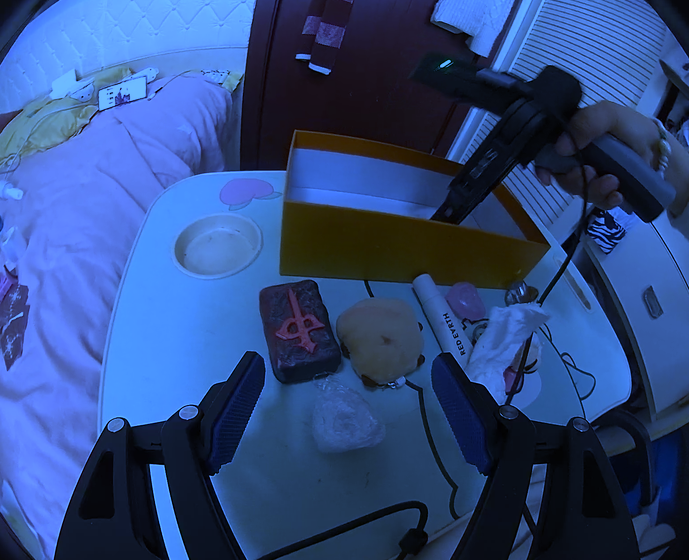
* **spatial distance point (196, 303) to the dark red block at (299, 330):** 8.4 cm
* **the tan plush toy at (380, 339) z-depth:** 15.0 cm
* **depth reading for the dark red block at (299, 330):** 14.5 cm
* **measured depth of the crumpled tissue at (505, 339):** 14.6 cm
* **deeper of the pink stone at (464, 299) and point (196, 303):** The pink stone at (464, 299)
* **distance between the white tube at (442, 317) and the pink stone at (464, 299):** 3.6 cm
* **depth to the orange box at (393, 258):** 20.2 cm
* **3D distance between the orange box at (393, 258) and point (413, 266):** 2.0 cm
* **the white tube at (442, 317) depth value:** 19.2 cm
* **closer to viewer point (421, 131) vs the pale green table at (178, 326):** The pale green table at (178, 326)
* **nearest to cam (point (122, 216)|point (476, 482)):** Point (476, 482)
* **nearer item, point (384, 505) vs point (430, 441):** Point (384, 505)
